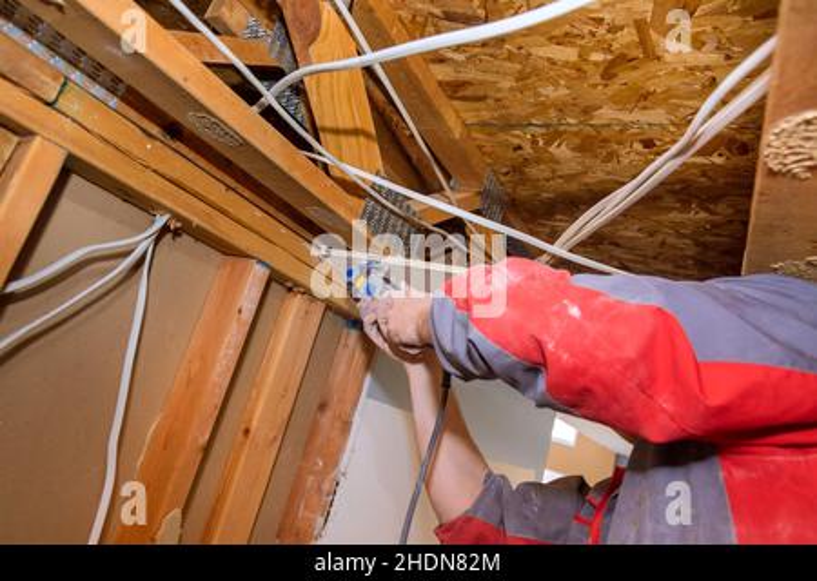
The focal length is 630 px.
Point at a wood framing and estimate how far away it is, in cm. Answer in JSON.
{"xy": [195, 396], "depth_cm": 128.3}
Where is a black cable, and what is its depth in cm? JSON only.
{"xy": [425, 462], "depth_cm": 129.8}
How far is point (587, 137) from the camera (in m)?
1.423
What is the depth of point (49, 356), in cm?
107.5
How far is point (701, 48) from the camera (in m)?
1.148
